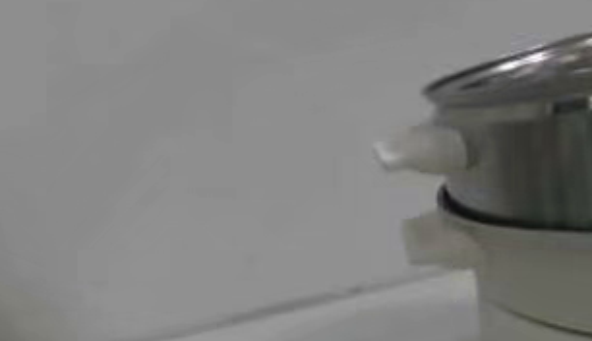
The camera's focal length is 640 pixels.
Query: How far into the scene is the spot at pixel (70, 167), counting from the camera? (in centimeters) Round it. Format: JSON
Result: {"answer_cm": 69}
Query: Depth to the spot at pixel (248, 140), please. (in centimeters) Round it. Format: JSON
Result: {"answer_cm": 70}
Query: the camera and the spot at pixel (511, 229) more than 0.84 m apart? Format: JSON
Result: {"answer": false}
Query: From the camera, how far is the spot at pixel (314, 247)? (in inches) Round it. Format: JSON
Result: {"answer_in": 28}
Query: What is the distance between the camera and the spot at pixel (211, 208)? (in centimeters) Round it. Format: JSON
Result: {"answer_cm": 71}
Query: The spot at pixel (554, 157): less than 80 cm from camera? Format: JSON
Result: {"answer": true}
